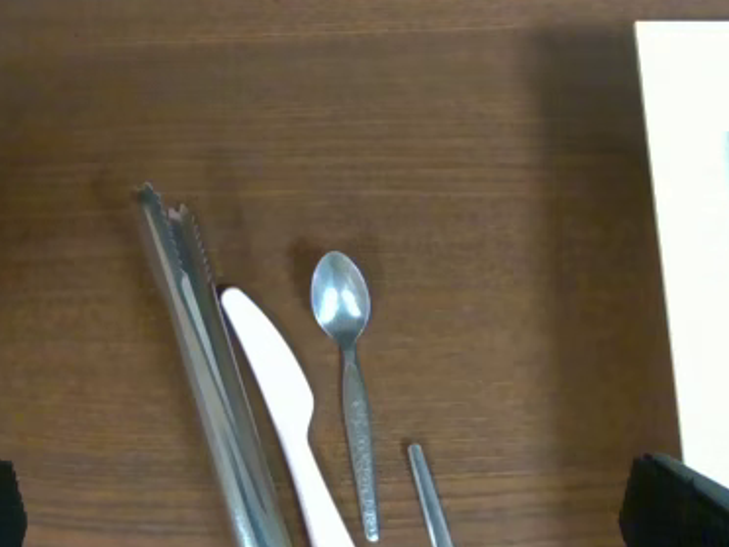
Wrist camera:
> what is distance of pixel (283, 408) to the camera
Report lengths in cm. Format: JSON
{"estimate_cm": 30.5}
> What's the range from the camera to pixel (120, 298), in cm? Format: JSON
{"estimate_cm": 32.6}
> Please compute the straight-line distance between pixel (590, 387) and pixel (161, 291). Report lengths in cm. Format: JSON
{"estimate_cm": 21.7}
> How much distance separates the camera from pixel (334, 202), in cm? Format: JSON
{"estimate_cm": 33.8}
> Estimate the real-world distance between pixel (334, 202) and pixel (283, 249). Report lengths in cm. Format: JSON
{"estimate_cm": 3.7}
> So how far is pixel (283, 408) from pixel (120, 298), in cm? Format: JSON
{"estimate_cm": 10.4}
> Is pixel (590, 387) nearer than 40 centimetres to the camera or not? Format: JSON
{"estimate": true}
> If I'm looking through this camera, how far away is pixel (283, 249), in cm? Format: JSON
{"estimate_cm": 33.1}
